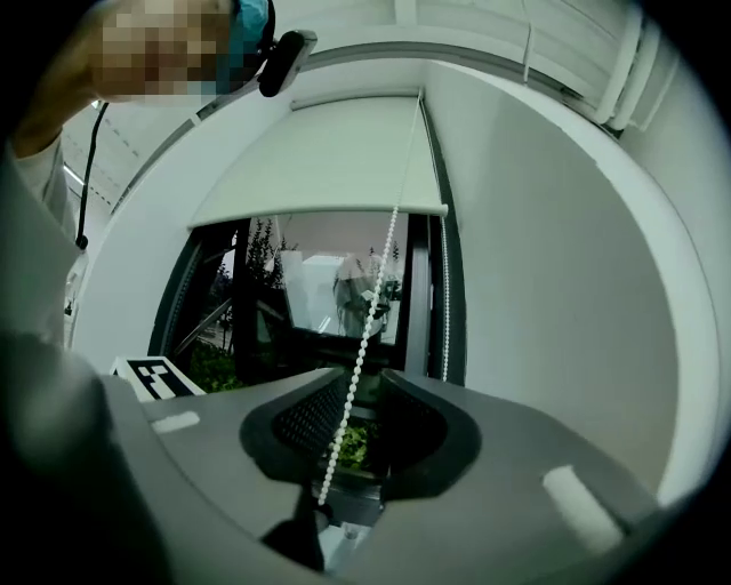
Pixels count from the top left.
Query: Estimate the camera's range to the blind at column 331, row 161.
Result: 342 millimetres from the camera.
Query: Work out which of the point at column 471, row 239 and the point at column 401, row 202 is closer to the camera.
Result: The point at column 471, row 239 is closest.
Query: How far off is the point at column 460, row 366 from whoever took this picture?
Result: The point at column 460, row 366 sits about 203 millimetres away.
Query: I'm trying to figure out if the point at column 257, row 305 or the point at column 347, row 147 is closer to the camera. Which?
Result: That would be the point at column 347, row 147.
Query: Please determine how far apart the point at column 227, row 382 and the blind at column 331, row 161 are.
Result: Close to 1039 millimetres.
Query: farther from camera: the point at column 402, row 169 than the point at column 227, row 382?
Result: no
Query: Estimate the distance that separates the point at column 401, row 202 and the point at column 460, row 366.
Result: Somewhere around 273 millimetres.
